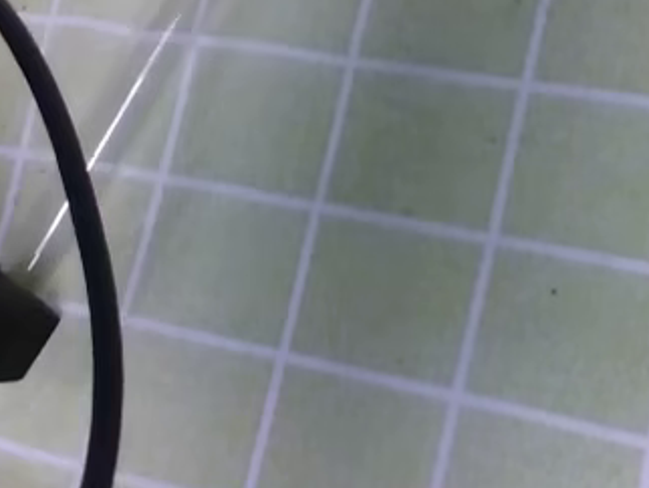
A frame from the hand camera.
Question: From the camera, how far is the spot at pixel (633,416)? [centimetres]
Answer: 28.1 centimetres

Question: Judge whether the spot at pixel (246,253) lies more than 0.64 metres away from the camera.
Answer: no

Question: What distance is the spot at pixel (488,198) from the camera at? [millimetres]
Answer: 303 millimetres

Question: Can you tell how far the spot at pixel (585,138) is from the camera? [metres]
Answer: 0.297 metres

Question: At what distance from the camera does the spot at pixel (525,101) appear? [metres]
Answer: 0.304 metres

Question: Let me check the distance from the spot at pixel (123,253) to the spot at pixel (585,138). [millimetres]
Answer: 128 millimetres

